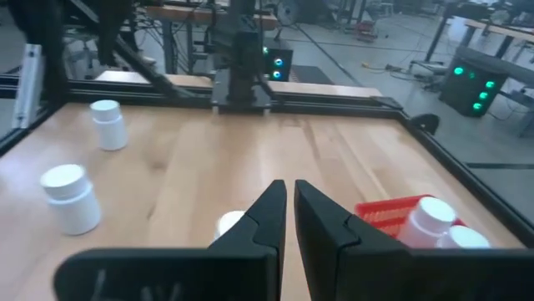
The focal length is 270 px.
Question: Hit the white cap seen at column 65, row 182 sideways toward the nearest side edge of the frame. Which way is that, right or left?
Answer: Left

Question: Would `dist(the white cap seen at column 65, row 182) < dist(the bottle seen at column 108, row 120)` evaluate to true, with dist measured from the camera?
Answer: Yes

